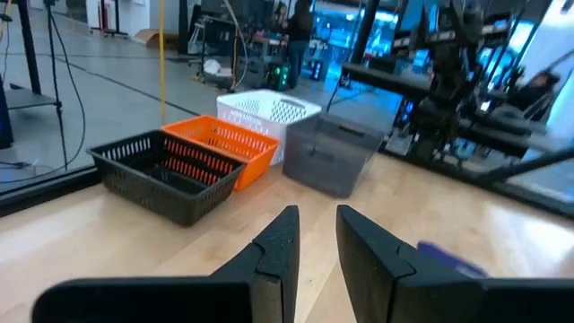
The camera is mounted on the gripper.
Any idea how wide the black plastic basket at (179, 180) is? 16.0 centimeters
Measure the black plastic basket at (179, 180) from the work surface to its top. 5.5 centimeters
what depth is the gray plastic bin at 43.2 centimeters
